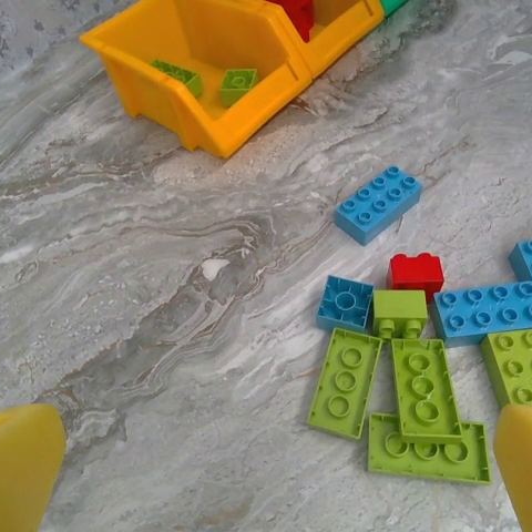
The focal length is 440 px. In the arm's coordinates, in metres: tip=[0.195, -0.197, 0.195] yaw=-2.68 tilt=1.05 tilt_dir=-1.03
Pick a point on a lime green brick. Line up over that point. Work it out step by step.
Lime green brick: pixel (338, 410)
Where the gripper would land: (322, 511)
Gap right in the image ≈ 0.013 m
Gap up in the image ≈ 0.053 m
Image right, in the arm's axes = (cos(yaw), sin(yaw)) = (cos(-2.68), sin(-2.68)) = (-0.895, -0.445)
Image up, in the arm's axes = (-sin(yaw), cos(yaw)) = (0.445, -0.895)
Move = gap right × image right + gap up × image up = 0.013 × (-0.895, -0.445) + 0.053 × (0.445, -0.895) = (0.012, -0.053) m
New position = tip + move = (0.195, -0.197) + (0.012, -0.053) = (0.207, -0.250) m
Distance to move = √(0.012² + (-0.053)²) = 0.054 m
Already lined up (within 0.02 m)? 0.054 ≥ 0.02, so no
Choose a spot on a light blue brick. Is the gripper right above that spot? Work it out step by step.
Light blue brick: pixel (463, 315)
Where the gripper would land: (322, 511)
Gap right in the image ≈ 0.095 m
Gap up in the image ≈ 0.106 m
Image right, in the arm's axes = (cos(yaw), sin(yaw)) = (cos(-2.68), sin(-2.68)) = (-0.895, -0.445)
Image up, in the arm's axes = (-sin(yaw), cos(yaw)) = (0.445, -0.895)
Move = gap right × image right + gap up × image up = 0.095 × (-0.895, -0.445) + 0.106 × (0.445, -0.895) = (-0.038, -0.137) m
New position = tip + move = (0.195, -0.197) + (-0.038, -0.137) = (0.157, -0.334) m
Distance to move = √((-0.038)² + (-0.137)²) = 0.142 m
Lined up (within 0.02 m)? 0.142 ≥ 0.02, so no
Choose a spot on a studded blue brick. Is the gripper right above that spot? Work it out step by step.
Studded blue brick: pixel (392, 193)
Where the gripper would land: (322, 511)
Gap right in the image ≈ 0.067 m
Gap up in the image ≈ 0.209 m
Image right, in the arm's axes = (cos(yaw), sin(yaw)) = (cos(-2.68), sin(-2.68)) = (-0.895, -0.445)
Image up, in the arm's axes = (-sin(yaw), cos(yaw)) = (0.445, -0.895)
Move = gap right × image right + gap up × image up = 0.067 × (-0.895, -0.445) + 0.209 × (0.445, -0.895) = (0.033, -0.217) m
New position = tip + move = (0.195, -0.197) + (0.033, -0.217) = (0.228, -0.414) m
Distance to move = √(0.033² + (-0.217)²) = 0.219 m
Lined up (within 0.02 m)? 0.219 ≥ 0.02, so no
